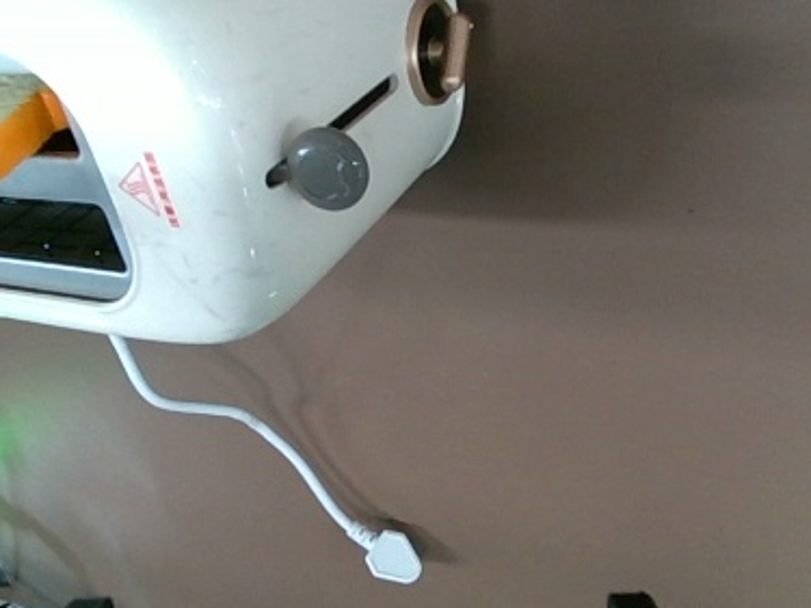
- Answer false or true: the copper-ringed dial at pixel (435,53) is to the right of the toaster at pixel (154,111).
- True.
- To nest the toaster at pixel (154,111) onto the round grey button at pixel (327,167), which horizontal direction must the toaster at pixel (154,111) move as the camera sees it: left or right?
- Right.
